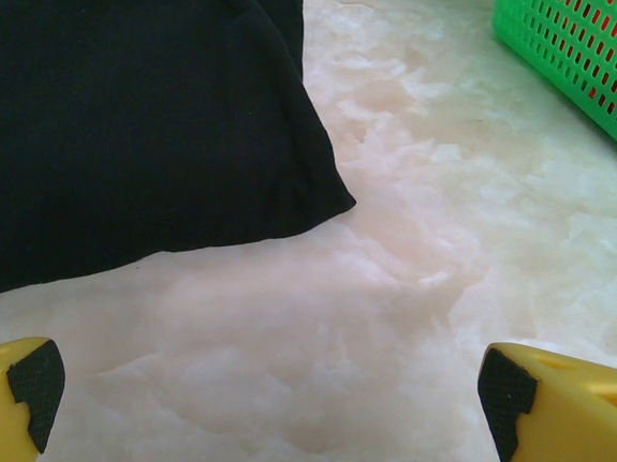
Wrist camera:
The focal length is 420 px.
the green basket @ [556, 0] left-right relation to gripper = right
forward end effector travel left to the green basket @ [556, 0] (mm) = 212
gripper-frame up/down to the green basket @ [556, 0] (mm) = 74 up
